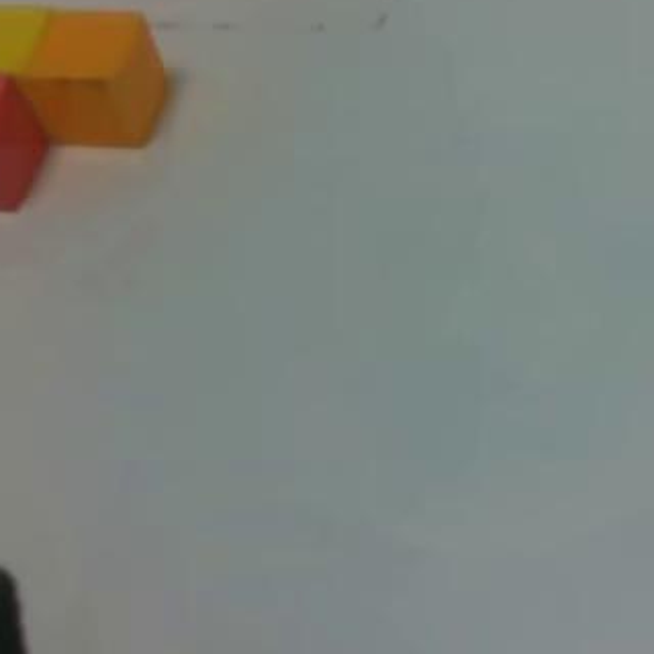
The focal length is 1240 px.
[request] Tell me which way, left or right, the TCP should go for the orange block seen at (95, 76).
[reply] left
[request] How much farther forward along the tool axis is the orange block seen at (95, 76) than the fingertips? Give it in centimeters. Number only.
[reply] 39.0
